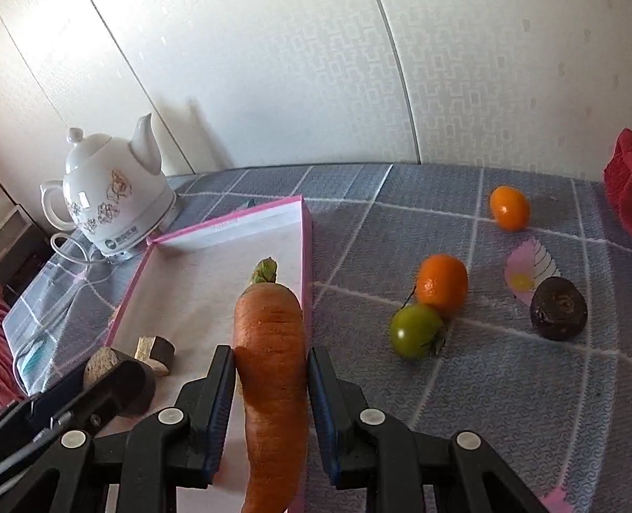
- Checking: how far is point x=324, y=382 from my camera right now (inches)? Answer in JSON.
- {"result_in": 3.8}
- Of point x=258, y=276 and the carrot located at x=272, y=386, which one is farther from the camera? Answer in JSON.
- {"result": "point x=258, y=276"}
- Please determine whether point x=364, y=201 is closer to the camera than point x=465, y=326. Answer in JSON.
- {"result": false}
